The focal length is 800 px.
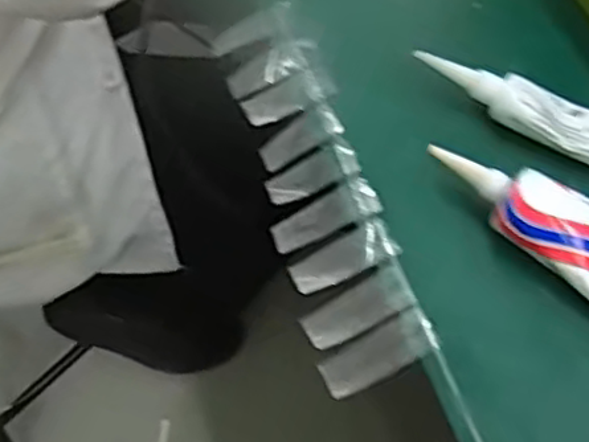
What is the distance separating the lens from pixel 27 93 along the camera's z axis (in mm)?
704

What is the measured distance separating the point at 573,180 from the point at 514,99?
51 millimetres

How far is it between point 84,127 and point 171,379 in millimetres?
543

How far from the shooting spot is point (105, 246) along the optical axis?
75.6 centimetres

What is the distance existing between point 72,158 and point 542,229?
1.545 feet

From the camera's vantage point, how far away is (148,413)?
114.6cm

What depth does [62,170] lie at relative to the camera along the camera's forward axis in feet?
2.30

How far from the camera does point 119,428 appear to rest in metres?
1.15

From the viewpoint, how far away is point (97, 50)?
709mm

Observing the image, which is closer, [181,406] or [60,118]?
[60,118]

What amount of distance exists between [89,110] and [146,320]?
1.194ft

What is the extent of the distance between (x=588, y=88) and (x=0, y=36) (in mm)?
457

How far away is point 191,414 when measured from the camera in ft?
3.77

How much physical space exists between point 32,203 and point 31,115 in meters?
0.07

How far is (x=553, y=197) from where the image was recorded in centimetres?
33.5

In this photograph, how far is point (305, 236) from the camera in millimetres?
382

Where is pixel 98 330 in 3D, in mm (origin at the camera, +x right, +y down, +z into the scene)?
(-233, 132, 1014)

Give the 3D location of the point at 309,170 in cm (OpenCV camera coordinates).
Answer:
(0.8, -2.6, 40.5)

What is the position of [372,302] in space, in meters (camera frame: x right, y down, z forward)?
(0.035, 0.036, 0.352)
